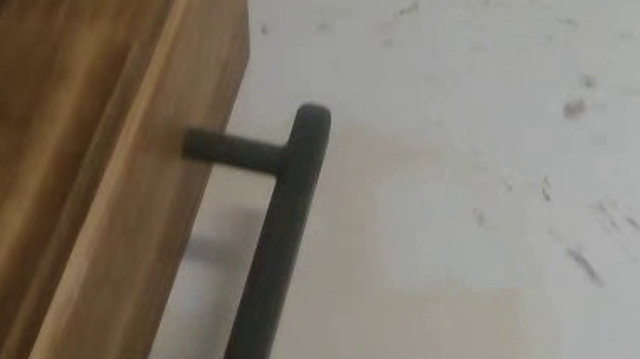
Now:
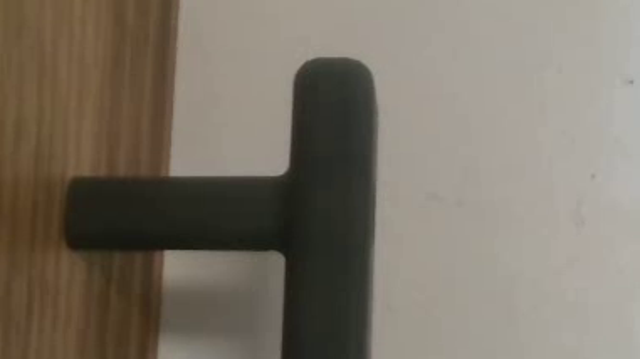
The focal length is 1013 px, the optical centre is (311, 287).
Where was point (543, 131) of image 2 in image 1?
[402, 205]
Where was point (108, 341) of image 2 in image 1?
[175, 219]
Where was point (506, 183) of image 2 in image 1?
[380, 224]
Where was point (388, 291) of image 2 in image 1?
[310, 259]
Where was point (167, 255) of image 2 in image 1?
[198, 221]
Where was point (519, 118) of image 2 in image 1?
[392, 197]
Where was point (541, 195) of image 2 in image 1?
[396, 232]
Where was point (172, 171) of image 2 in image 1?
[210, 184]
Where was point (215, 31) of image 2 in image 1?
[249, 128]
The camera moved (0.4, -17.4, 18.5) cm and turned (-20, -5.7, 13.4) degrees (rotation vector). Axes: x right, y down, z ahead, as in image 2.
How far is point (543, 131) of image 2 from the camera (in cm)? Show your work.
In image 1: (402, 205)
Lens distortion: small
With the camera's turn undone = (402, 205) rotated by (20, 5.7, -13.4) degrees = (451, -213)
Disparity in y = -213 − 131 = -344 px
Pixels from centre = -213 − 287 = -500 px
Depth = (focal length × move down − pixels from centre × move ahead) ÷ disparity = (1013 × (-17.4) − (-500) × 18.5) ÷ (-344) = (-17626.2 − (-9250)) ÷ (-344) = -8376.2 ÷ (-344) = 24.3 cm
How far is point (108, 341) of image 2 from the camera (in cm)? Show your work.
In image 1: (175, 219)
Lens distortion: small
With the camera's turn undone = (175, 219) rotated by (20, 5.7, -13.4) degrees = (213, -129)
Disparity in y = -129 − 341 = -470 px
Pixels from centre = -129 − 287 = -416 px
Depth = (focal length × move down − pixels from centre × move ahead) ÷ disparity = (1013 × (-17.4) − (-416) × 18.5) ÷ (-470) = (-17626.2 − (-7696)) ÷ (-470) = -9930.2 ÷ (-470) = 21.1 cm
